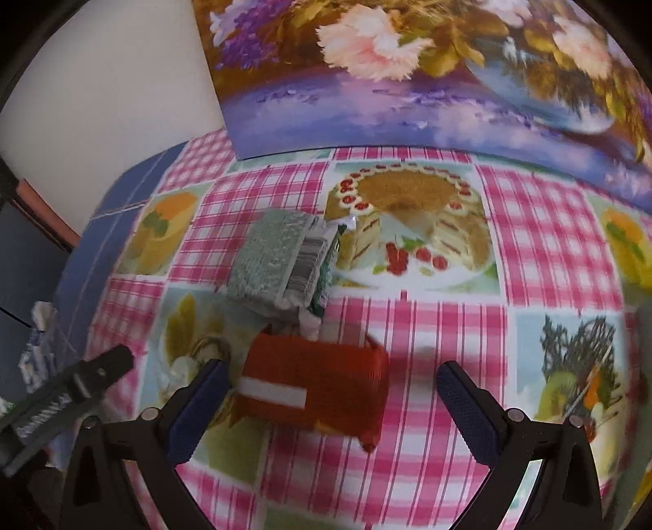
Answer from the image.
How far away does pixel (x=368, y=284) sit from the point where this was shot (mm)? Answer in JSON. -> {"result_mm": 139}
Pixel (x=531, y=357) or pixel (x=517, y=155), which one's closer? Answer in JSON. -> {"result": "pixel (x=531, y=357)"}
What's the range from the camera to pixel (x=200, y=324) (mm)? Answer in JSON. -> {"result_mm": 152}
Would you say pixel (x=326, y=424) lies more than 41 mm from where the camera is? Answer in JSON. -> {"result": true}
